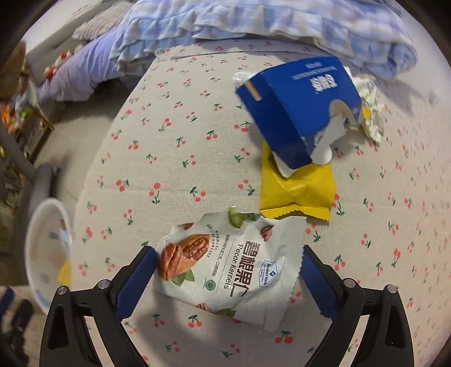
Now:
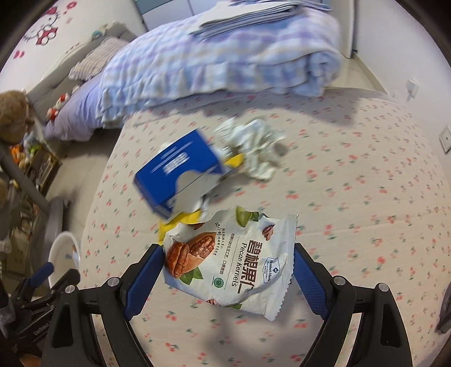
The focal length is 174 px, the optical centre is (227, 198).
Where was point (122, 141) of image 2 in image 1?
[154, 73]
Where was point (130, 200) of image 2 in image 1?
[181, 140]
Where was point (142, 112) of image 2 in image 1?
[185, 46]
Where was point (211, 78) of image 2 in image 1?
[303, 24]
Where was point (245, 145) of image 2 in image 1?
[367, 99]
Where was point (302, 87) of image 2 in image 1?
[379, 68]
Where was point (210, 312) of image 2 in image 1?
hidden
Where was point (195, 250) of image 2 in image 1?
moved
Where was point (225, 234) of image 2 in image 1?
moved
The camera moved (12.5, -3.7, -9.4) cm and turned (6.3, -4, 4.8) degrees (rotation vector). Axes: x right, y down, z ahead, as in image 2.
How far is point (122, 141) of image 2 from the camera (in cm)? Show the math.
In image 1: (154, 73)
Lens distortion: too large to triangulate
Depth: about 33.6 cm
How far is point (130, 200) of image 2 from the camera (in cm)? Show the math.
In image 1: (181, 140)
Lens distortion: too large to triangulate
Depth: about 25.6 cm
